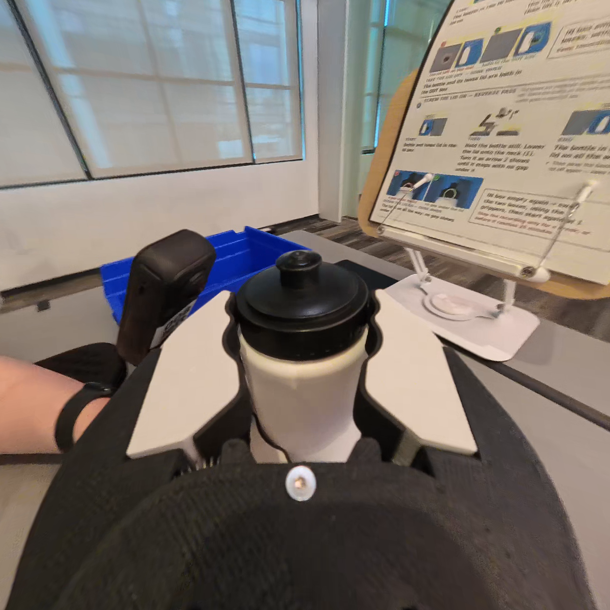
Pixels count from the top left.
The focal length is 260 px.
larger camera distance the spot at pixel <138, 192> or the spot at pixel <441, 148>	spot at pixel <138, 192>
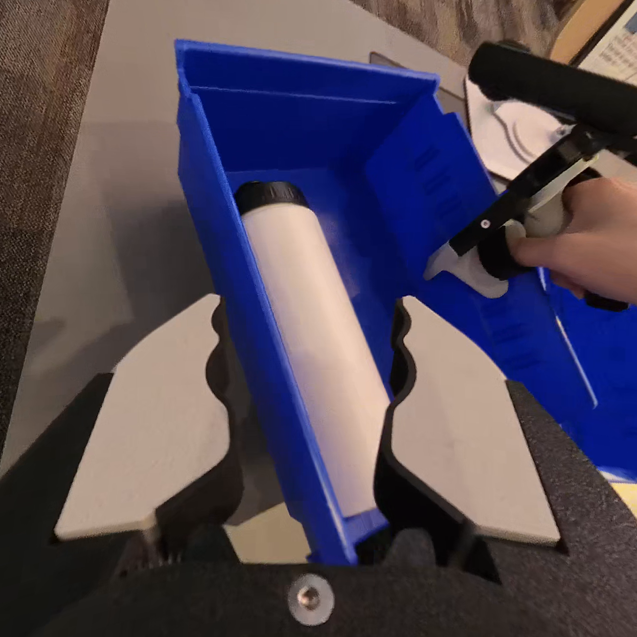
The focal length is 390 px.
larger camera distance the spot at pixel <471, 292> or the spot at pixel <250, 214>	spot at pixel <471, 292>
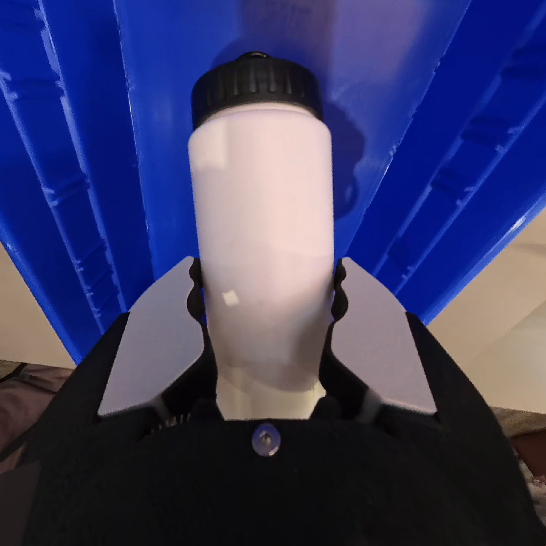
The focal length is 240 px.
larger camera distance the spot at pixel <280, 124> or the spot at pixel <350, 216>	spot at pixel <350, 216>
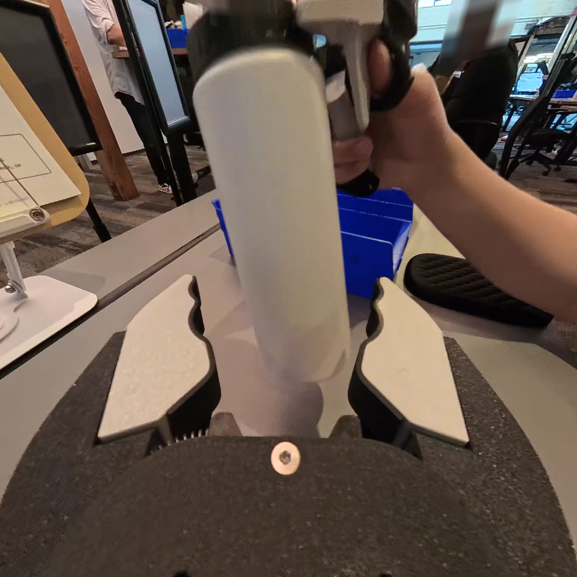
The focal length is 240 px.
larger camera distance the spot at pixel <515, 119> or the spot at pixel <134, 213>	spot at pixel <515, 119>
